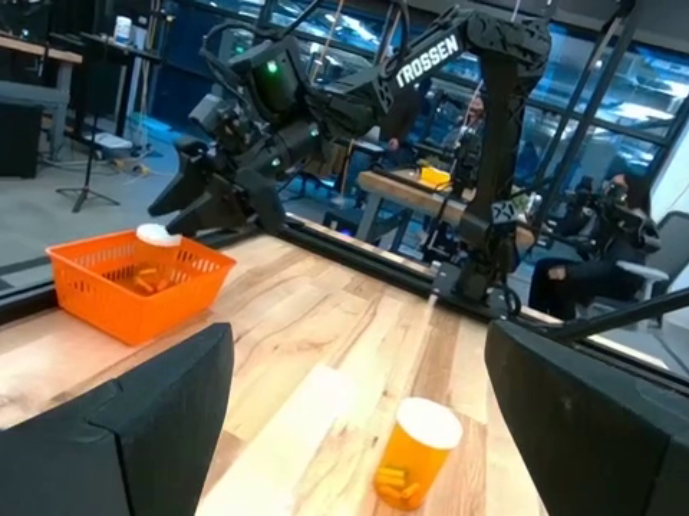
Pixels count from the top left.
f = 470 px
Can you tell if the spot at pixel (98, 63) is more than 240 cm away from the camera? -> Yes.
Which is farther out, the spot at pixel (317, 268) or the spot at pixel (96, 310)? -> The spot at pixel (317, 268).
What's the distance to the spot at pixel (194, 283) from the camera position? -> 42.2 cm.
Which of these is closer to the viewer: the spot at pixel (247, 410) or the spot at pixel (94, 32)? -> The spot at pixel (247, 410).
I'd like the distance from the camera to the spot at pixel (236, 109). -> 45.6 cm.
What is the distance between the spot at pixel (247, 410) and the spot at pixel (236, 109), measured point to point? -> 28.5 cm.
